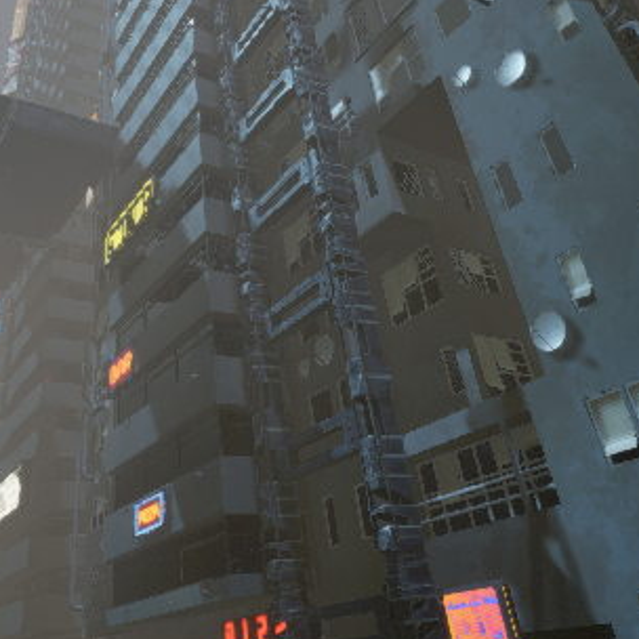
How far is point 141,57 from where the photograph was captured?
32035 mm

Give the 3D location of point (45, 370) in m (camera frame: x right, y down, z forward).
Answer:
(-18.91, 3.27, 46.37)

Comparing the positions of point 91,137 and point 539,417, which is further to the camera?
point 91,137

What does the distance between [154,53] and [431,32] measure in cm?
1660

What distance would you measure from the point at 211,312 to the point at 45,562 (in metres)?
25.9

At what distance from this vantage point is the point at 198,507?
21.0m

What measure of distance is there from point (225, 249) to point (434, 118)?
864 centimetres

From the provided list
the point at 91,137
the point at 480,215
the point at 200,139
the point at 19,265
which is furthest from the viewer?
the point at 19,265

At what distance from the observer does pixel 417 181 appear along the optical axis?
2163cm

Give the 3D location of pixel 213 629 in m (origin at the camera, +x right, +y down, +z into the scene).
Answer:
(-3.76, 10.14, 25.24)

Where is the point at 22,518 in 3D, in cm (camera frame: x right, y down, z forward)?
(-1841, 1175, 4325)

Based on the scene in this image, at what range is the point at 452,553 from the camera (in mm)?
17277

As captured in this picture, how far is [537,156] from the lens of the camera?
1613 centimetres

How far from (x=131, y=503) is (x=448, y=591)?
13518mm

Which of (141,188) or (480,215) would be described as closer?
(480,215)

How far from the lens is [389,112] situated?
2061 cm

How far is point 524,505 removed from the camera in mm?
15837

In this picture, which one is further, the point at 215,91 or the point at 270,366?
the point at 215,91

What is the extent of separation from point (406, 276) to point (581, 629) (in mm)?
10148

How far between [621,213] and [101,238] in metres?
30.0

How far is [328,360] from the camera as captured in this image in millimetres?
21583

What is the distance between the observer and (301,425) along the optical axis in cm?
2251

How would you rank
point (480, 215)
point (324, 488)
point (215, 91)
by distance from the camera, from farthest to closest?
1. point (215, 91)
2. point (480, 215)
3. point (324, 488)
